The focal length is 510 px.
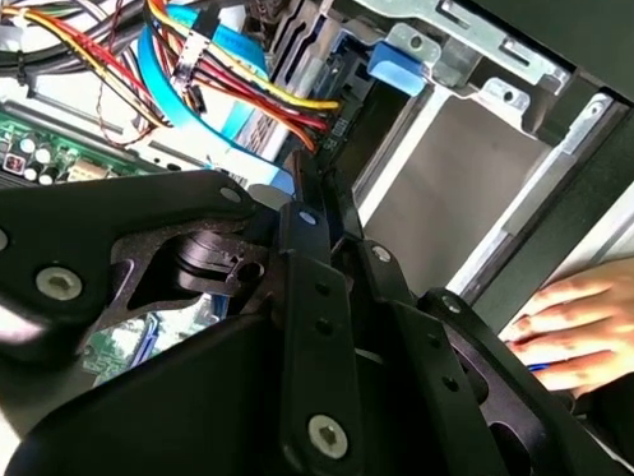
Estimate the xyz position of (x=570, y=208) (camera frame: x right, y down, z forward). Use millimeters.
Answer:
(81, -10, 166)

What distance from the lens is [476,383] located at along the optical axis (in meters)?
0.113

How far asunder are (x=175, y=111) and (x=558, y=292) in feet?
1.169

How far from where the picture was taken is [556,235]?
171 mm

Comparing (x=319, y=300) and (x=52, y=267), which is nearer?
(x=52, y=267)

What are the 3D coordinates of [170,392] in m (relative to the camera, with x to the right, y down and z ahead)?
(-0.020, 0.021, 0.068)

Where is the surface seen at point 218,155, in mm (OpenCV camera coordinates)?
(-29, -25, 149)

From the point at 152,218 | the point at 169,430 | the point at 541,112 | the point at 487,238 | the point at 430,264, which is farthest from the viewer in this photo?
the point at 430,264

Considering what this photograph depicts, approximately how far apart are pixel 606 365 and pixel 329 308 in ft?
1.250

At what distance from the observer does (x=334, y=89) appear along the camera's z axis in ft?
0.507

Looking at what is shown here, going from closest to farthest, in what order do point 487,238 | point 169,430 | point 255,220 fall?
point 169,430, point 255,220, point 487,238

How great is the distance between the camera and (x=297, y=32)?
0.213 metres

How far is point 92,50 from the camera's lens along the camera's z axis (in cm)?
20.4

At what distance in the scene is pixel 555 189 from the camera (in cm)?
16.6

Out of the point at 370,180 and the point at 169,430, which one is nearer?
the point at 169,430

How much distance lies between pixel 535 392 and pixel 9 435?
95 millimetres

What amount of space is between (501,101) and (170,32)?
0.102m

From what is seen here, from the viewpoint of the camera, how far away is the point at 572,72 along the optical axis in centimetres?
14.8

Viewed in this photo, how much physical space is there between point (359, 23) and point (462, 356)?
0.332 feet

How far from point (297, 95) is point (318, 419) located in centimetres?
11.5

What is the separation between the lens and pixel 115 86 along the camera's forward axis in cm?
20.8

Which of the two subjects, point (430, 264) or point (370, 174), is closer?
point (370, 174)

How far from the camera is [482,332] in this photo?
0.394 ft
